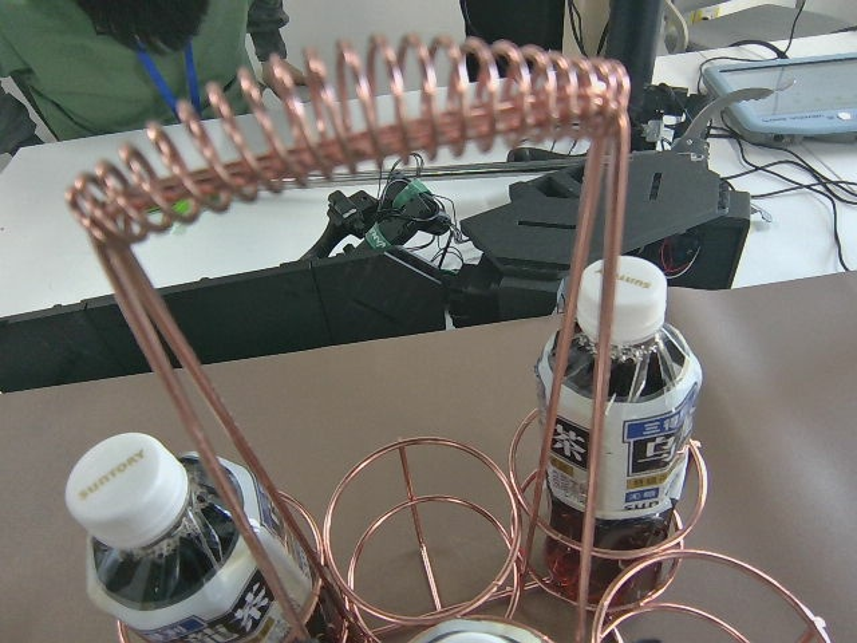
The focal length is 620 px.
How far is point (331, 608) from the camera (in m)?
0.284
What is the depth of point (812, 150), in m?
0.843
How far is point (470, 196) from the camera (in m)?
0.819
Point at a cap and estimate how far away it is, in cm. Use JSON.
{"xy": [126, 488], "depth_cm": 18.0}
